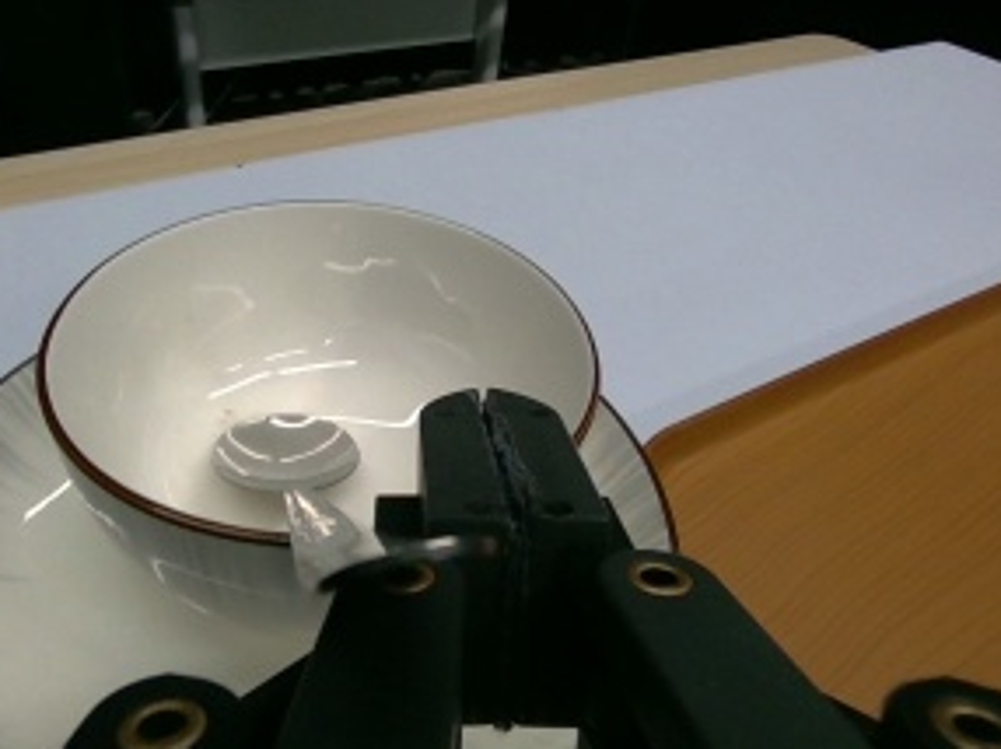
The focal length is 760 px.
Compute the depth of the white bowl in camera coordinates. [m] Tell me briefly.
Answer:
The depth is 0.209 m.
